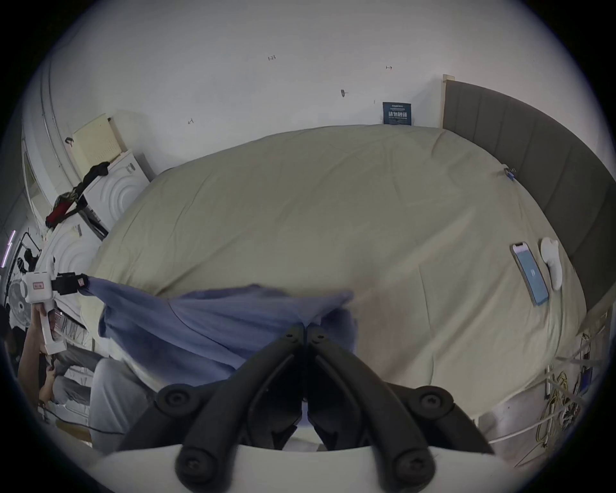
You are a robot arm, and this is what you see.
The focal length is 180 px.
Between the point at 280,381 and the point at 226,247, the one that lies farther from the camera is the point at 226,247.
Out of the point at 435,254 and the point at 435,129, the one further from the camera is the point at 435,129.
Of the point at 395,108 and the point at 319,165, the more remote from the camera is the point at 395,108.
